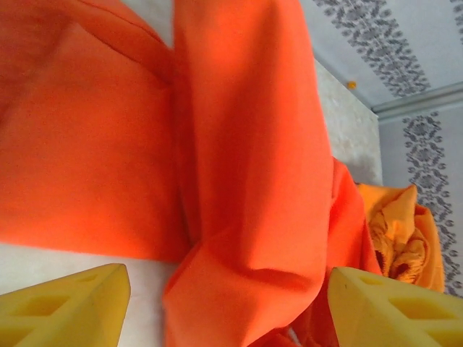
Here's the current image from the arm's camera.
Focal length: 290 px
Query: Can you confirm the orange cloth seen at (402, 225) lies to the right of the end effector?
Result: yes
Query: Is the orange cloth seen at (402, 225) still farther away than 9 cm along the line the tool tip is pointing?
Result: yes
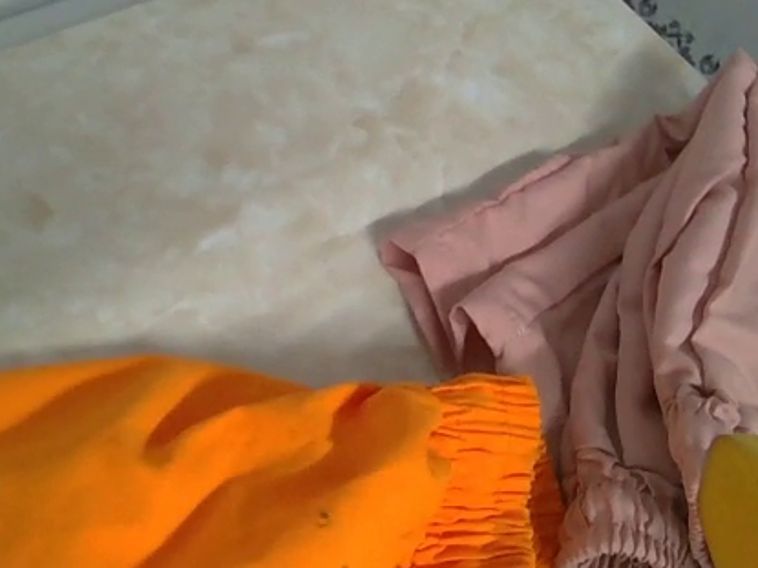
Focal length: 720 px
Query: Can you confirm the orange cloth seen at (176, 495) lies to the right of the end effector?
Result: no
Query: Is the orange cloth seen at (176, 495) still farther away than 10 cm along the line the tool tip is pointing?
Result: no
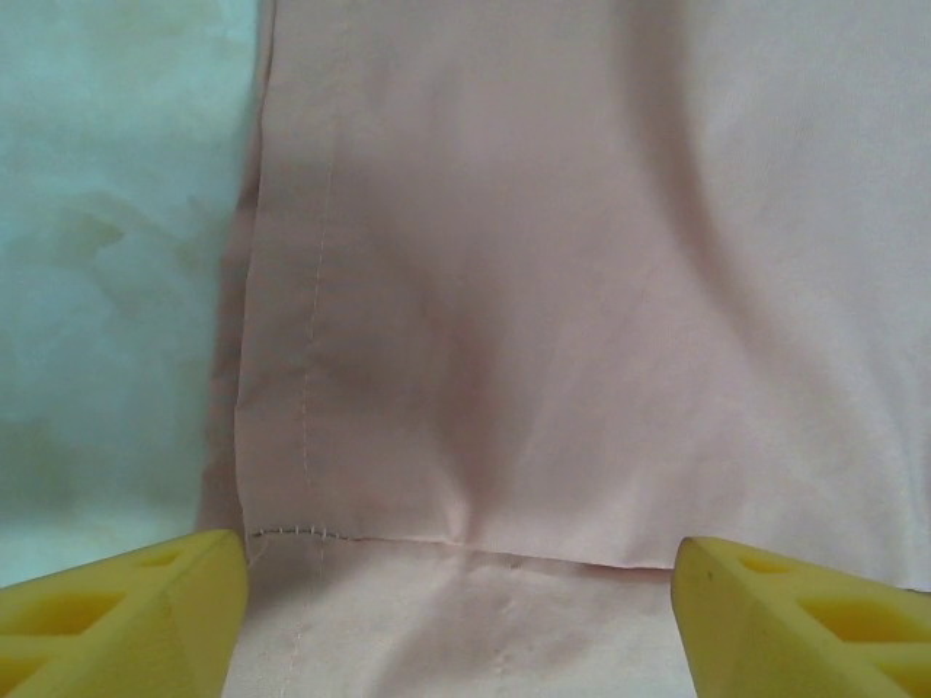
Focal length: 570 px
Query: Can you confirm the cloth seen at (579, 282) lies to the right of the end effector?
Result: yes
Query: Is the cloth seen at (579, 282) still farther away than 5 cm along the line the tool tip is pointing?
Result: yes
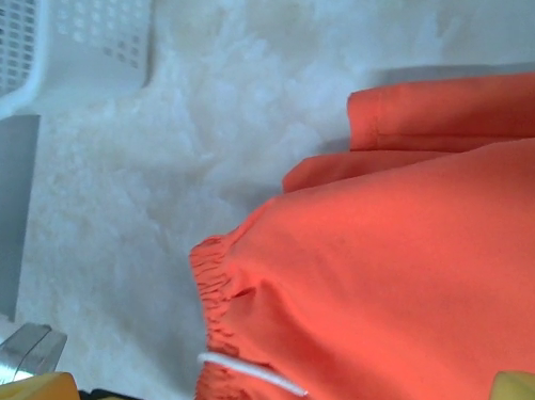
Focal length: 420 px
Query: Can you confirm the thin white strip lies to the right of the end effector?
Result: no
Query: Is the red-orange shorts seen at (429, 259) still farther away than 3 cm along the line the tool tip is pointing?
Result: yes
